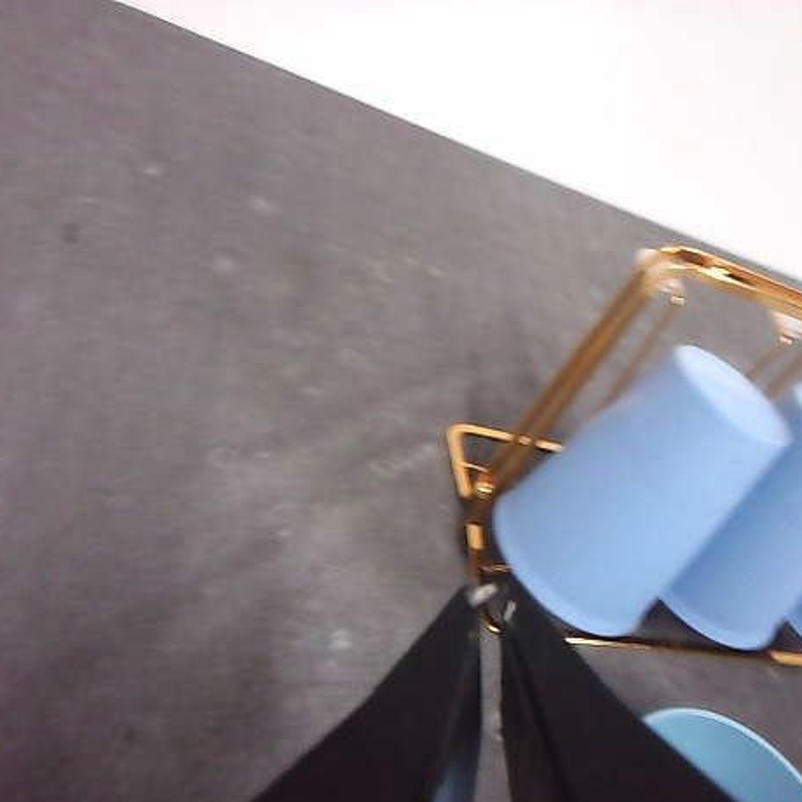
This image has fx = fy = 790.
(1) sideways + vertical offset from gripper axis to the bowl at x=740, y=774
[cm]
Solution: 10.1 right, 17.9 down
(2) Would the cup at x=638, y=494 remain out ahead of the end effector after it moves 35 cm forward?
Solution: no
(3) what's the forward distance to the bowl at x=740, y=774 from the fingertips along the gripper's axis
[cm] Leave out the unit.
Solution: 14.9
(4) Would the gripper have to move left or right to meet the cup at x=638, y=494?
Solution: right
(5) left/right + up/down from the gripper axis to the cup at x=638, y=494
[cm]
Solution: 5.7 right, 6.4 down
